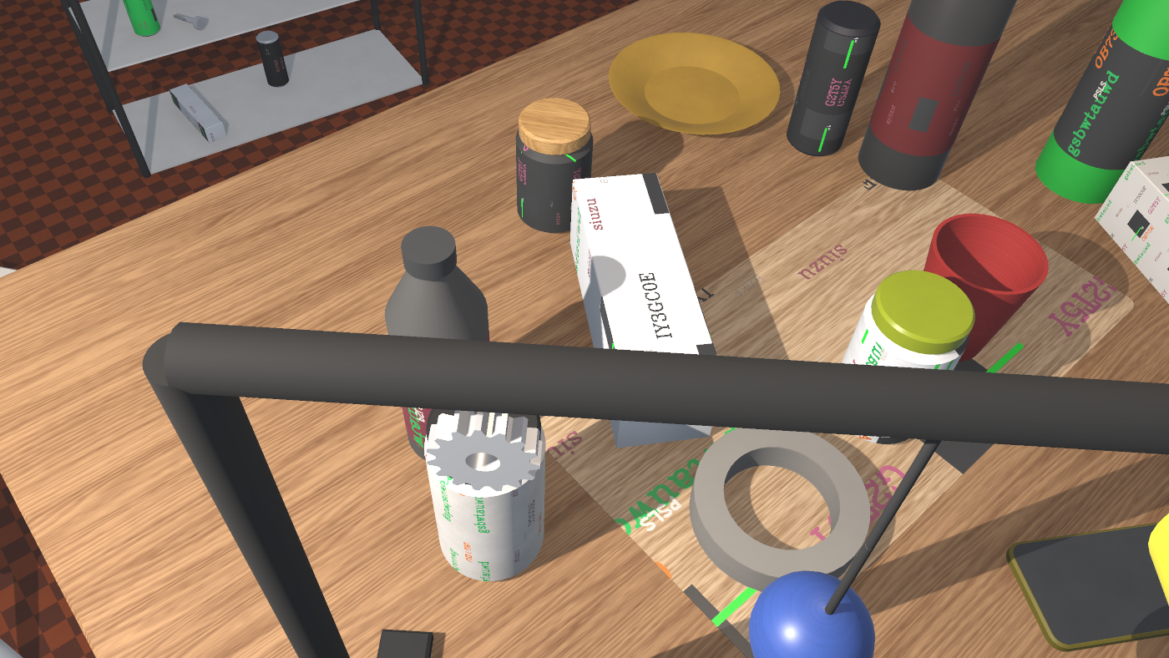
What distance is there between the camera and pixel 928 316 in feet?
1.891

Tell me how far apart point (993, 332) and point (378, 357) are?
58.7 cm

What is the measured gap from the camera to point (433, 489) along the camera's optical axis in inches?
20.24

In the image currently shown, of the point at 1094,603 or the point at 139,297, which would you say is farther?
the point at 139,297

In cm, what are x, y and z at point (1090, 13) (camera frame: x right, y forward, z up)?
(57.9, 104.6, 36.1)

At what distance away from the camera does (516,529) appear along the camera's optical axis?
20.82 inches

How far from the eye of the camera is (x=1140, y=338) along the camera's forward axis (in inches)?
28.76

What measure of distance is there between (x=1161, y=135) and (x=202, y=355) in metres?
0.979

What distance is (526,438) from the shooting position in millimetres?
225

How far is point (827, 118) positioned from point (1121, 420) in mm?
660

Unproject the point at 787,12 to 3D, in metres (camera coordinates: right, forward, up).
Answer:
(0.227, 1.020, 0.354)

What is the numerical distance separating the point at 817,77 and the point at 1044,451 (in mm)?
362

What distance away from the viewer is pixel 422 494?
2.012 ft

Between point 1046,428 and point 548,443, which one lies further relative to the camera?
point 548,443

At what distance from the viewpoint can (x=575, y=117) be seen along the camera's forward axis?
720mm

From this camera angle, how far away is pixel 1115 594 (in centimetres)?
58.0
